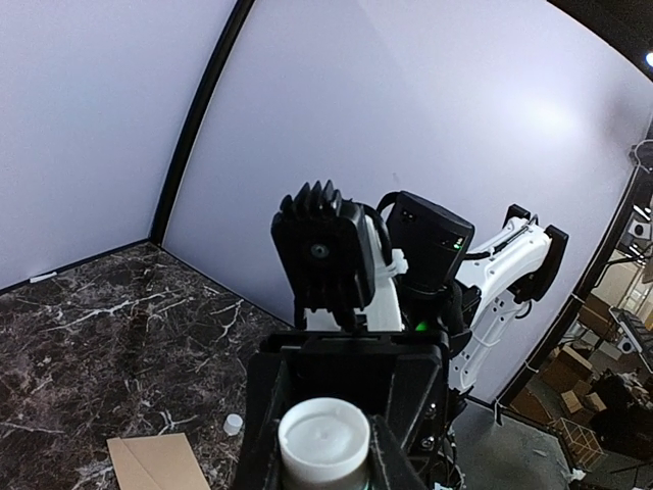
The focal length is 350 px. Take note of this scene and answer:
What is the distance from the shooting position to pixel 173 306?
0.65 metres

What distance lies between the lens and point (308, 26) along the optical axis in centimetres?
69.2

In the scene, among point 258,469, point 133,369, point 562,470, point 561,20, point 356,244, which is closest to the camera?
point 258,469

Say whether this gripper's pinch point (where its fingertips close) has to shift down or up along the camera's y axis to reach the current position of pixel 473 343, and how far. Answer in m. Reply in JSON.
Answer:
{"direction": "down", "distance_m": 0.095}

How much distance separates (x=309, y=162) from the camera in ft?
2.51

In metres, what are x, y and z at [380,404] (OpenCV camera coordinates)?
(0.031, 0.080, 0.163)

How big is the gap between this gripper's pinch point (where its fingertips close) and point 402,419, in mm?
46

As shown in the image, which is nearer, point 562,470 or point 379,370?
point 379,370

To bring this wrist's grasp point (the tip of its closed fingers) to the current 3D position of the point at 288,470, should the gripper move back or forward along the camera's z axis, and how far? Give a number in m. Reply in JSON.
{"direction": "back", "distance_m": 0.024}

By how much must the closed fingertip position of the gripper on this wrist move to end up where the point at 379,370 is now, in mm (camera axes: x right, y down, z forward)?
(27, 5, 66)

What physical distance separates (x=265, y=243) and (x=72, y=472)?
643mm

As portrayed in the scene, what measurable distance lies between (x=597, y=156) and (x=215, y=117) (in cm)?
90.1

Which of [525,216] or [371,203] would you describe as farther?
[371,203]

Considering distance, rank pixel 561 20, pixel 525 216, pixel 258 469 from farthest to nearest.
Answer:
pixel 561 20 > pixel 525 216 > pixel 258 469

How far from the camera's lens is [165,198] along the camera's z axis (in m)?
0.86

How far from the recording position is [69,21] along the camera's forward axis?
0.36 metres

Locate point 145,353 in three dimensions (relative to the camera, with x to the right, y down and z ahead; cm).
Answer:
(-28.1, 17.4, 50.5)

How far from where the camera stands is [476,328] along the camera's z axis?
0.49 m

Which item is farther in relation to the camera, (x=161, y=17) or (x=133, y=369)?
(x=161, y=17)

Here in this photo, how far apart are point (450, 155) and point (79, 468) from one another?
813mm

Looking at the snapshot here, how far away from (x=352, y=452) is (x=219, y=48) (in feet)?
2.91

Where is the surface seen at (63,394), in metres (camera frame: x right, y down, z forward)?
(-0.341, 0.198, 0.355)

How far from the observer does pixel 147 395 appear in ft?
1.42

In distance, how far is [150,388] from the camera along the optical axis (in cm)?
44.9

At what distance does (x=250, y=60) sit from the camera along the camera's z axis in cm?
74.5

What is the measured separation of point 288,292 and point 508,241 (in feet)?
1.89

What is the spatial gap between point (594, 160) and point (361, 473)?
0.82 m
